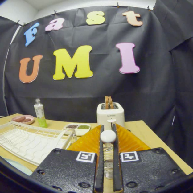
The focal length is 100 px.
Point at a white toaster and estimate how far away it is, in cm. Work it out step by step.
Pixel: (110, 113)
Edge pixels: (96, 117), (124, 115)
Size in pixels = √((124 − 96)² + (117 − 115)²) = 28 px
True size ≈ 11.3 cm
Distance = focal length × true size / size in pixels = 100 × 11.3 / 28 = 40.4 cm
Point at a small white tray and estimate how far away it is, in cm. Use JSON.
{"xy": [78, 128], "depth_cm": 52.6}
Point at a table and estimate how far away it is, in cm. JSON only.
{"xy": [146, 128], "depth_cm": 48.3}
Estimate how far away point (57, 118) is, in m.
0.706
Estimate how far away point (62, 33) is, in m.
0.753
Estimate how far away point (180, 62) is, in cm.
63.5
